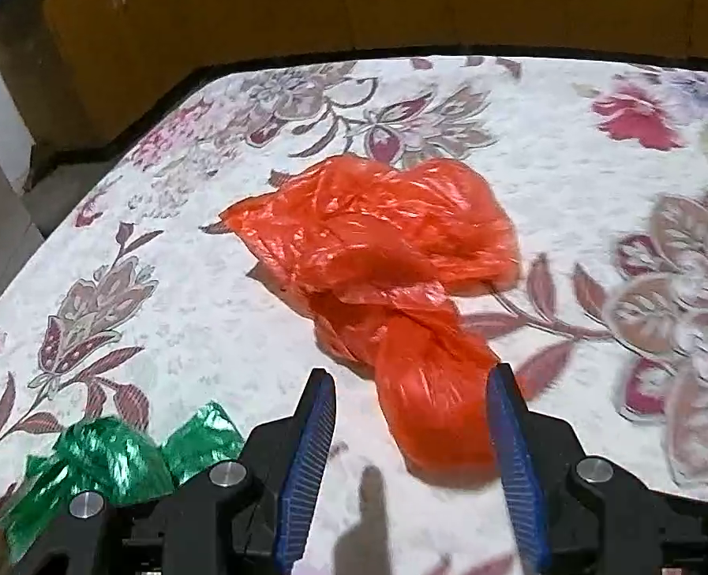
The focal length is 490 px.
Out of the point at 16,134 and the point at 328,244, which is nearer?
the point at 328,244

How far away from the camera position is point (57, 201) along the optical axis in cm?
152.7

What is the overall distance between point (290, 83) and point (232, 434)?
29.8 cm

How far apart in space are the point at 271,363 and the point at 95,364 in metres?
0.098

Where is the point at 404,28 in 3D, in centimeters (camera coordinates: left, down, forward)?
(-14.7, -84.4, 142.3)

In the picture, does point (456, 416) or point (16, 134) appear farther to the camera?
point (16, 134)

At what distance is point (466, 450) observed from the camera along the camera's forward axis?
133mm

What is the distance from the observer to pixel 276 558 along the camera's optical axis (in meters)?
0.068

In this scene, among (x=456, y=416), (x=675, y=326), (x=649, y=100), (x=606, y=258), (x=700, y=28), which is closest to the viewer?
(x=456, y=416)

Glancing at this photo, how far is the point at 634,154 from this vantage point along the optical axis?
0.221 meters

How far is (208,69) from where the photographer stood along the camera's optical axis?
6.171ft

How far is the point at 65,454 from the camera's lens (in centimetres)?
13.9

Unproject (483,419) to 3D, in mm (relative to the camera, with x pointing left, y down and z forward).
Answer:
(-36, 38, 131)

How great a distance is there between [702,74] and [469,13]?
127.7 centimetres

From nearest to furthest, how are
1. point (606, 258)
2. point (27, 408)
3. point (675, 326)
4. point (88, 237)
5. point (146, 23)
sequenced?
point (675, 326) < point (606, 258) < point (27, 408) < point (88, 237) < point (146, 23)

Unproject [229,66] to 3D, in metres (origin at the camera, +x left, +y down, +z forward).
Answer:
(0.536, -0.896, 1.822)

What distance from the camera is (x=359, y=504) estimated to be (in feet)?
0.470

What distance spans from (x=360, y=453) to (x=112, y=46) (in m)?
1.799

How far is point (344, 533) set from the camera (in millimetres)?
138

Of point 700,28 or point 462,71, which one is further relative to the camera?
point 700,28

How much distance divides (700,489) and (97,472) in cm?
18.8

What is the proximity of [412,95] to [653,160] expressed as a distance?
164 millimetres

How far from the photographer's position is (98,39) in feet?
4.499
